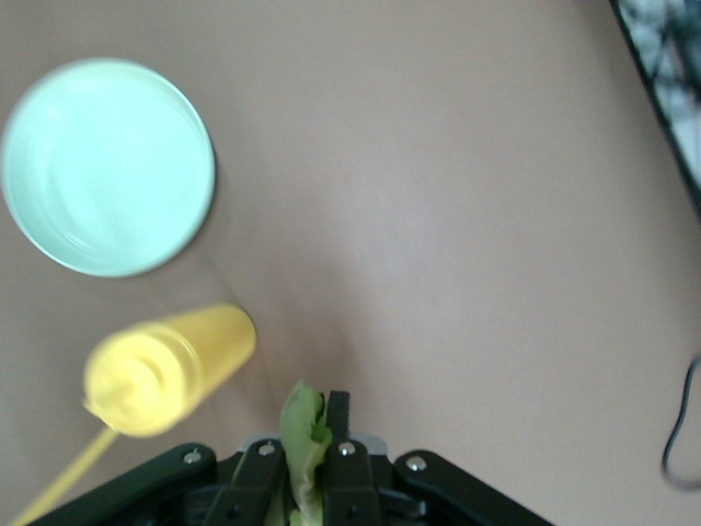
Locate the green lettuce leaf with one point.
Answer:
(306, 433)
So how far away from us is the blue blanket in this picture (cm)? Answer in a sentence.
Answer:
There isn't a blue blanket in this view.
